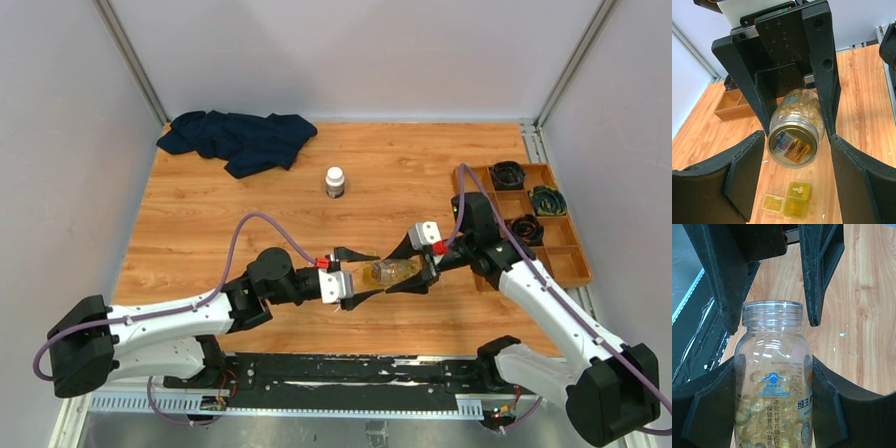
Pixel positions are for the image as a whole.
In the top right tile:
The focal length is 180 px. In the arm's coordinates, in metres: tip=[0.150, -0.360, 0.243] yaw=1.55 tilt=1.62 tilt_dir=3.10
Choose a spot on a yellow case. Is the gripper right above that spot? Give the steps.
Yellow case: at (797, 206)
Going straight down, the gripper lands at: (797, 136)
Gap right in the picture ≈ -0.092 m
Gap up in the picture ≈ 0.013 m, ignoring height (the point only appears below the landing spot because of the viewpoint)
Picture right, in the arm's axes = (cos(yaw), sin(yaw)) = (cos(1.55), sin(1.55)) = (0.021, 1.000)
Picture up, in the arm's axes = (-sin(yaw), cos(yaw)) = (-1.000, 0.021)
Move = gap right · picture right + gap up · picture up = -0.092 · (0.021, 1.000) + 0.013 · (-1.000, 0.021) = (-0.015, -0.092) m
Goal = tip + move = (0.150, -0.360) + (-0.015, -0.092) = (0.135, -0.452) m
Length of the move = √((-0.015)² + (-0.092)²) = 0.093 m
Lined up (within 0.02 m)? 0.093 ≥ 0.02, so no
